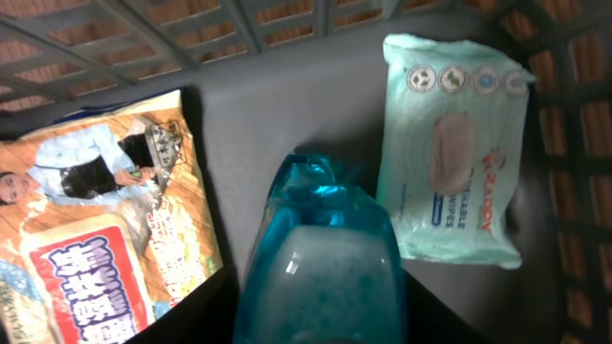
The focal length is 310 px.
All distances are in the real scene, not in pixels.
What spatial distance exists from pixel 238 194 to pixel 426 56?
13.0 centimetres

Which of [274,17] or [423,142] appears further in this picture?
[423,142]

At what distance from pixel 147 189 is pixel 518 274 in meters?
0.230

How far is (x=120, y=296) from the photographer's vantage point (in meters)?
0.171

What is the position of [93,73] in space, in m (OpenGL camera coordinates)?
(-0.102, 0.047, -0.145)

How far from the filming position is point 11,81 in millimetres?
135

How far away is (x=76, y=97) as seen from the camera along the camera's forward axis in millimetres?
170

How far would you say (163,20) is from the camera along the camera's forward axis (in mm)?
116

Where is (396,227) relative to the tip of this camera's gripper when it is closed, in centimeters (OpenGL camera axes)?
(5.0, 0.3, -7.7)

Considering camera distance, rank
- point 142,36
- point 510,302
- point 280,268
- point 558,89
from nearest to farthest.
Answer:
point 280,268 → point 142,36 → point 558,89 → point 510,302

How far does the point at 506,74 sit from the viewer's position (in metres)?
0.152

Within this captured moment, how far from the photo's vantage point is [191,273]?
180mm

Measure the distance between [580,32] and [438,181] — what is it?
88 mm

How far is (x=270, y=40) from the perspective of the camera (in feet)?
0.514

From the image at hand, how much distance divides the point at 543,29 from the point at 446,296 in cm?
15.8

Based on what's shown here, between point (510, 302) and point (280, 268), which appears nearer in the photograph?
point (280, 268)

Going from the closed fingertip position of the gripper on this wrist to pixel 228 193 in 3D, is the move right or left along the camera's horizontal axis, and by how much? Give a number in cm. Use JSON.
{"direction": "left", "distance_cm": 4.8}

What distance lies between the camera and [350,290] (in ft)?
0.215

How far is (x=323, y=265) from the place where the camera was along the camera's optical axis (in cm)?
6.6

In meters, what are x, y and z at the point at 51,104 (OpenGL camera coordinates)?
(-0.142, 0.037, -0.170)

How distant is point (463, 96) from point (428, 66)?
2.3 cm

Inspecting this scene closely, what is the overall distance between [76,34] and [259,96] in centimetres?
9.0

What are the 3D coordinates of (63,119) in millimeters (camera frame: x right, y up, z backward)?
(-134, 29, -168)

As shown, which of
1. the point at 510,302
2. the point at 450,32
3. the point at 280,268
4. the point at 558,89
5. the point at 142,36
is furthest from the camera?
the point at 510,302

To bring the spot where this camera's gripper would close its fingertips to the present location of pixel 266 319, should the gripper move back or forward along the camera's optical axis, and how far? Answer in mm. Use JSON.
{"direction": "back", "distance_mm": 30}

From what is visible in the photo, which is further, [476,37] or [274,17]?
[476,37]

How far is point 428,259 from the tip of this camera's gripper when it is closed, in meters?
0.107
